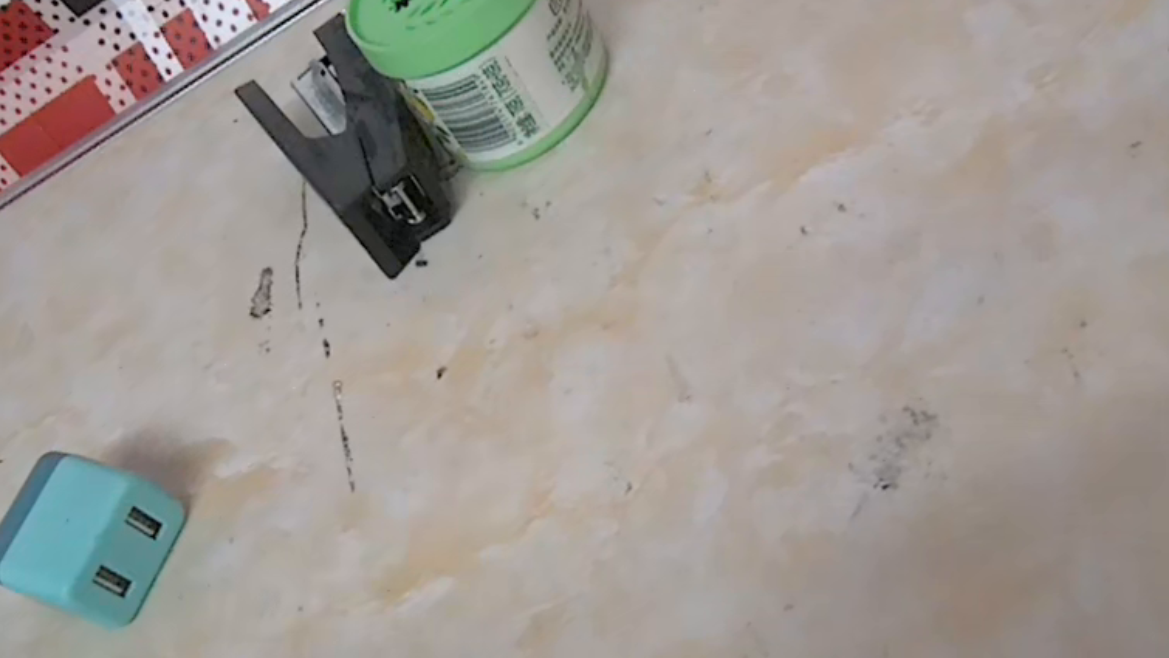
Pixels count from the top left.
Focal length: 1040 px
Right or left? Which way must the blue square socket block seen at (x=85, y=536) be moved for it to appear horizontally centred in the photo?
right
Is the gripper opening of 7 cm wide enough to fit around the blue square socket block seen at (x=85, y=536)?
yes
